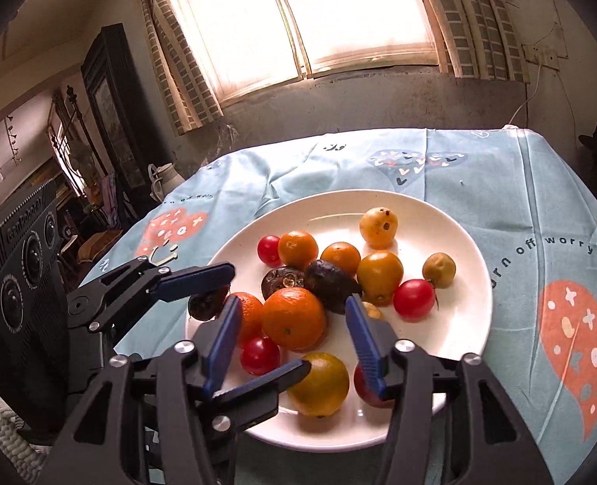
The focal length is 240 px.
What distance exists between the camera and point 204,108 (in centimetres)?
98.0

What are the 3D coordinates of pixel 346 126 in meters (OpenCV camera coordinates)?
(0.206, -0.492, 0.922)

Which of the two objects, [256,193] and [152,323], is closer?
[152,323]

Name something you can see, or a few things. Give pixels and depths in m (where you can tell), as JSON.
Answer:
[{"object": "orange", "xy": [293, 322], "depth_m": 0.150}, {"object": "white plate", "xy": [448, 336], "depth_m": 0.137}, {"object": "blue tablecloth", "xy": [535, 187]}]

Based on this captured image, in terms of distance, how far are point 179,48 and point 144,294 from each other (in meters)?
1.247

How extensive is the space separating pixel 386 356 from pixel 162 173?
3.679 feet

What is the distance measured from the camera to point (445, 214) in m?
0.194

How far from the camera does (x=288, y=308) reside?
0.500 feet

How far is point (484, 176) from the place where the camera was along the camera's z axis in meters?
0.236

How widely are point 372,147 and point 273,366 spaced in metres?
0.402

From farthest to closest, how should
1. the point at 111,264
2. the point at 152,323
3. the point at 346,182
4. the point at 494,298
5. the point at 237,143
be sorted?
the point at 237,143, the point at 111,264, the point at 346,182, the point at 152,323, the point at 494,298

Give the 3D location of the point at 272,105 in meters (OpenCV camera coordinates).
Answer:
(-0.119, -0.629, 0.974)

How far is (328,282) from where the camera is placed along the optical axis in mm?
164

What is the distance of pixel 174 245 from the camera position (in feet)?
1.133

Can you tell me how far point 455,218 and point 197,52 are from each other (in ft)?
4.232

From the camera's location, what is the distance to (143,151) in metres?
1.233

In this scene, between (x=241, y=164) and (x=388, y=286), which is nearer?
(x=388, y=286)

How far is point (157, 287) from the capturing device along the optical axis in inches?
5.00
